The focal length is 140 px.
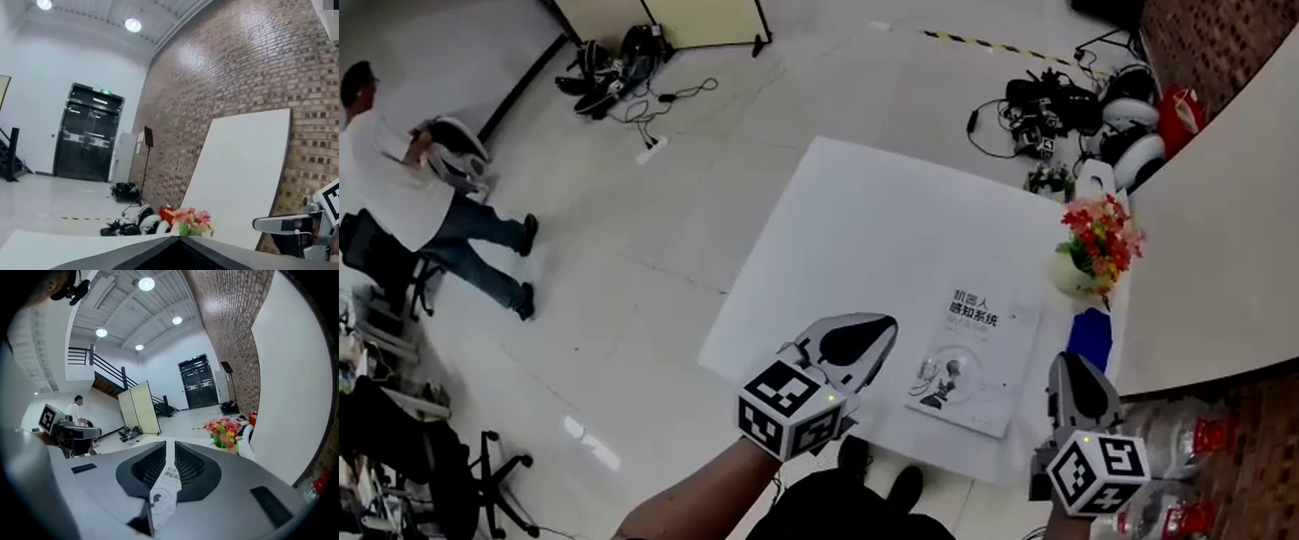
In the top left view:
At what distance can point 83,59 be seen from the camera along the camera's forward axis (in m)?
4.47

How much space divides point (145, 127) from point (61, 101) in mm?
3565

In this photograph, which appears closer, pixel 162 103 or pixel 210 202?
pixel 210 202

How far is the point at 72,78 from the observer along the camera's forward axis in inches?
167.64

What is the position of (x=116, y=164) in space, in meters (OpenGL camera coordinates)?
(-1.667, -0.874, -4.027)

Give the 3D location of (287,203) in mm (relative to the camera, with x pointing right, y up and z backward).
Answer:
(920, -470, -736)

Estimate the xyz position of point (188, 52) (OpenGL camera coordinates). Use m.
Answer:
(0.404, 1.908, -3.011)

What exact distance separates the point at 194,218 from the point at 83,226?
75.32 inches

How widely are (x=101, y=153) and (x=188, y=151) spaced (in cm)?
384.7

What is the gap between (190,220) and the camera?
415 millimetres

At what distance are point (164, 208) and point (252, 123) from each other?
1603 millimetres

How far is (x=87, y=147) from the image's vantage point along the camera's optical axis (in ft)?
14.52

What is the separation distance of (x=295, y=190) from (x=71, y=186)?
14.962 feet

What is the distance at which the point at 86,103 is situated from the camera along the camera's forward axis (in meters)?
4.55

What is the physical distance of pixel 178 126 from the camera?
241.7 cm

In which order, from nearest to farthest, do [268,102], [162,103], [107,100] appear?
[268,102] → [162,103] → [107,100]

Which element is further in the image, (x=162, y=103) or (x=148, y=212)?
(x=162, y=103)

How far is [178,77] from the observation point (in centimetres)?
301.1

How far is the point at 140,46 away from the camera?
5.69m

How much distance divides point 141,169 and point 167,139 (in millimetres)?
1273

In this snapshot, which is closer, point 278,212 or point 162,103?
point 278,212

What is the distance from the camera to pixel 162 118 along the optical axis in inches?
121.66

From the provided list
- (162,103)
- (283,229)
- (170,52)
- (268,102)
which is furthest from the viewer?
(170,52)
